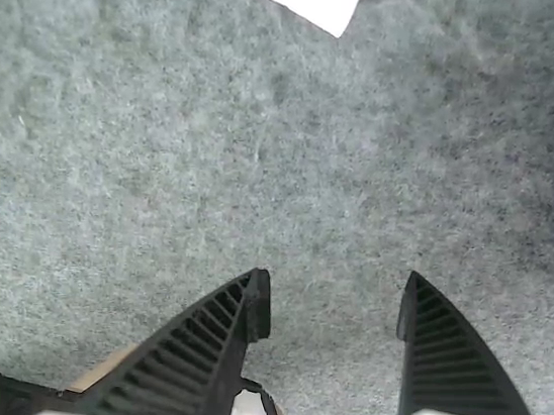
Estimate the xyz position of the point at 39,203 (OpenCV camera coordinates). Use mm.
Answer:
(-104, -2, 207)

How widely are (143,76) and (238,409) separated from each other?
17.5 cm

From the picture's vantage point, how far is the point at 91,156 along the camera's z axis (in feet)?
0.638

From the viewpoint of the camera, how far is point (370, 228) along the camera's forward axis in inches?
7.85

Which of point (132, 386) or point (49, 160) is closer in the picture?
point (132, 386)

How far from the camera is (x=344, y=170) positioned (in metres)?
0.188

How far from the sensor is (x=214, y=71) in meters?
0.174

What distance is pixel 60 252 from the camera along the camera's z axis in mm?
219

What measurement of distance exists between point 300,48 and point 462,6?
58 mm

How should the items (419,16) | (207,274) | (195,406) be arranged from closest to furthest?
(195,406), (419,16), (207,274)

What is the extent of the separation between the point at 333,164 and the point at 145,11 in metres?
0.090

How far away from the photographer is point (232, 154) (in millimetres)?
189

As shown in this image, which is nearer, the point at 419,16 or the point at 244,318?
the point at 244,318

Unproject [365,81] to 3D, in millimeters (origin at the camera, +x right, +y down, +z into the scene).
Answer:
(33, -48, 170)

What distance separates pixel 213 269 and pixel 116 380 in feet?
0.418

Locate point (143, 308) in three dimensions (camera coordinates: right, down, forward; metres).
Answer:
(-0.066, 0.050, 0.231)

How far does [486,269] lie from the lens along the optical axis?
0.668 ft

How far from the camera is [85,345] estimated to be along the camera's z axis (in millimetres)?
246

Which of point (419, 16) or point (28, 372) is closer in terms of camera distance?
point (419, 16)

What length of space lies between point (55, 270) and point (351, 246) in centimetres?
14.1

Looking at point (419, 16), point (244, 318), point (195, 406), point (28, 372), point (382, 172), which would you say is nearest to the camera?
point (195, 406)

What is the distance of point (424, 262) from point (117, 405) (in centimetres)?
15.5

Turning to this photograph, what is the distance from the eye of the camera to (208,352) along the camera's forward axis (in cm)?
10.0
